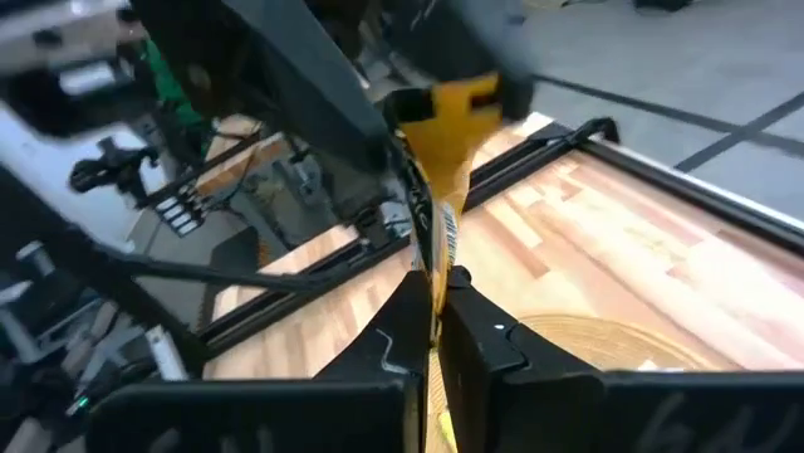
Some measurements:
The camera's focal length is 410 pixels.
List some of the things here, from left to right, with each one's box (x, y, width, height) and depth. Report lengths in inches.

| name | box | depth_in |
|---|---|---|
| yellow object | [399, 74, 104, 270] | 3.2 |
| round woven placemat | [427, 315, 285, 138] | 16.4 |

